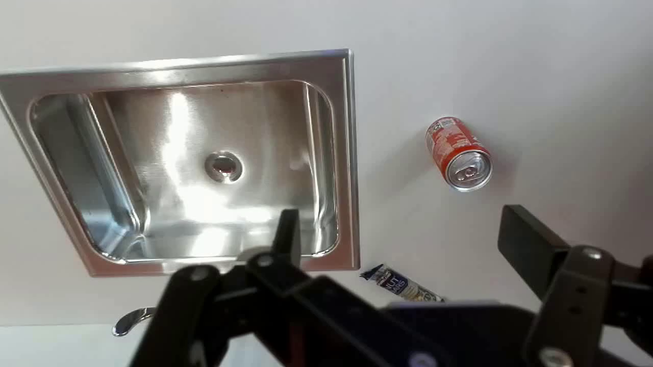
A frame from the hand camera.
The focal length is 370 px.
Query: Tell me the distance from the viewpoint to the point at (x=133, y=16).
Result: 0.455 m.
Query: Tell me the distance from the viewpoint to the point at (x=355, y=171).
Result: 0.543 m.
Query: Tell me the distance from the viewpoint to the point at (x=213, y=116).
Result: 0.608 m.
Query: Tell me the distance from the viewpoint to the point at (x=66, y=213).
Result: 0.611 m.
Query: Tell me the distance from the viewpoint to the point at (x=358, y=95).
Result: 0.488 m.
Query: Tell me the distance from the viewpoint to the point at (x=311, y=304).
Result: 0.089 m.
